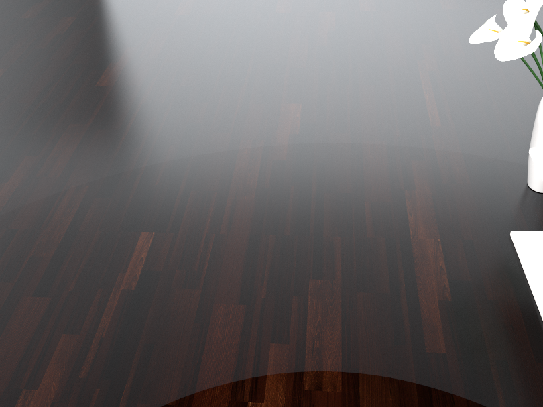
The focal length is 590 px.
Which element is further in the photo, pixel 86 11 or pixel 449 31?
pixel 86 11

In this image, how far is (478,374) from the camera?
1.42 meters

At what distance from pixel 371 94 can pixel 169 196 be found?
2.99 feet

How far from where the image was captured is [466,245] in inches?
67.1

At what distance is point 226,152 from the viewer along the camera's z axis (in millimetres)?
2091

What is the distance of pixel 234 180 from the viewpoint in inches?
77.9

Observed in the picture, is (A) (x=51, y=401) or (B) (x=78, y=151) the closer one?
(A) (x=51, y=401)

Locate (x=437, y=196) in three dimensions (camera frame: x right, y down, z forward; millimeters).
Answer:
(517, -24, 1859)

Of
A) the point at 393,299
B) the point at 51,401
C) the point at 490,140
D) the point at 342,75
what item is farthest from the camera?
the point at 342,75

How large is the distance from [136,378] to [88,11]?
7.47 ft

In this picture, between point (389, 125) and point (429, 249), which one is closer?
point (429, 249)

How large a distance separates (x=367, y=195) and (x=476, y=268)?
0.40m

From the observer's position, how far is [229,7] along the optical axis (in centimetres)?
303

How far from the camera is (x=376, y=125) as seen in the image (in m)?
2.15

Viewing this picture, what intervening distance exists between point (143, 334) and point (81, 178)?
0.72 metres

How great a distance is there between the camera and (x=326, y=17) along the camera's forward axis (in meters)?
2.86

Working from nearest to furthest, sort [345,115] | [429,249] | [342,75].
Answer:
[429,249]
[345,115]
[342,75]

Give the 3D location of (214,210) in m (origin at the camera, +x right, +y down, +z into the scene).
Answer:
(-0.18, 0.02, 1.88)

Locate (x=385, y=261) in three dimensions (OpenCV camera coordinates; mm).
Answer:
(317, 158, 1681)

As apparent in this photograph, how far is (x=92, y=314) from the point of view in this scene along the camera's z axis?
1615 mm

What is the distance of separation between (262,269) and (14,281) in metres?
0.70

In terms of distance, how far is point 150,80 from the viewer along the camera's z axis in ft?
8.21

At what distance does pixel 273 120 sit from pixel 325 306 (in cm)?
87
